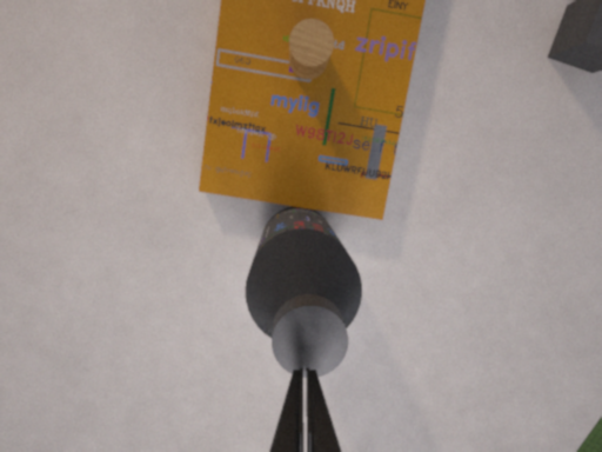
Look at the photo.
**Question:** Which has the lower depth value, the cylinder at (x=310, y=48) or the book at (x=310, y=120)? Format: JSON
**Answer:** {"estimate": "cylinder"}

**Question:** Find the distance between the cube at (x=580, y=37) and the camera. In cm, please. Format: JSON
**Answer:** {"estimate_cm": 28.6}

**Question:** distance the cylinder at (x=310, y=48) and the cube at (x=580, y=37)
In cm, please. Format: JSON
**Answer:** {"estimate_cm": 20.5}

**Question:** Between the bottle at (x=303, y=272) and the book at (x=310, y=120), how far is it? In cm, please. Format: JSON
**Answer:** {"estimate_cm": 16.1}

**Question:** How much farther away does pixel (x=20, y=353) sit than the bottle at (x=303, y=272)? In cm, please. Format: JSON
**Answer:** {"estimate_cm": 16.9}

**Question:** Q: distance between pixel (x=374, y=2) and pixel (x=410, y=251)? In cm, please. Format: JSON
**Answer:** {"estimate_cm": 20.2}

